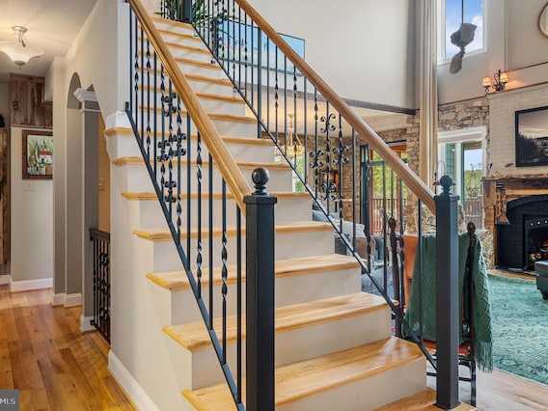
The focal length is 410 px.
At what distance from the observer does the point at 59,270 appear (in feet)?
15.6

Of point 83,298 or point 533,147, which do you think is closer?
point 83,298

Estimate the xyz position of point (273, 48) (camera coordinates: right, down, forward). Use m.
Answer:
(-0.01, -2.44, 6.44)

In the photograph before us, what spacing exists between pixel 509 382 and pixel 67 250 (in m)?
4.32

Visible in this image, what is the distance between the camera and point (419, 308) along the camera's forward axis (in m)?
2.44

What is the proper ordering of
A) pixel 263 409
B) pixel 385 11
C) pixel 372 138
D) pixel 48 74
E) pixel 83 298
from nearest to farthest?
pixel 263 409, pixel 372 138, pixel 83 298, pixel 48 74, pixel 385 11

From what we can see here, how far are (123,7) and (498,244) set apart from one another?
6.72 metres

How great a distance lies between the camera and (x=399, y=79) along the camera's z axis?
803cm

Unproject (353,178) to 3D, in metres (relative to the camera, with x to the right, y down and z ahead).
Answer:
(0.50, -0.17, 2.64)

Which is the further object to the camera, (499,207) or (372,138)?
(499,207)

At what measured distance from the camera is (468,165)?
26.0 feet

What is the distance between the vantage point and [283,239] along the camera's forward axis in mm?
2606

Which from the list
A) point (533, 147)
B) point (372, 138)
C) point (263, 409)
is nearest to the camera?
point (263, 409)

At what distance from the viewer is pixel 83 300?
3847 mm

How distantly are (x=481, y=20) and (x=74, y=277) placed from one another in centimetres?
785

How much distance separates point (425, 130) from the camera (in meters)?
8.00

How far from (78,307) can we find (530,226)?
6672 mm

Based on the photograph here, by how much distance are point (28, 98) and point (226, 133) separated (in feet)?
12.1

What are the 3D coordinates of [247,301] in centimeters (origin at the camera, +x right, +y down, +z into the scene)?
(-9, 32, 137)

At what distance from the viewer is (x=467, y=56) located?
301 inches

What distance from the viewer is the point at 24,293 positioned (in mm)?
5278

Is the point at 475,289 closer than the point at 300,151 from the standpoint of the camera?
Yes

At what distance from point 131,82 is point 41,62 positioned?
107 inches
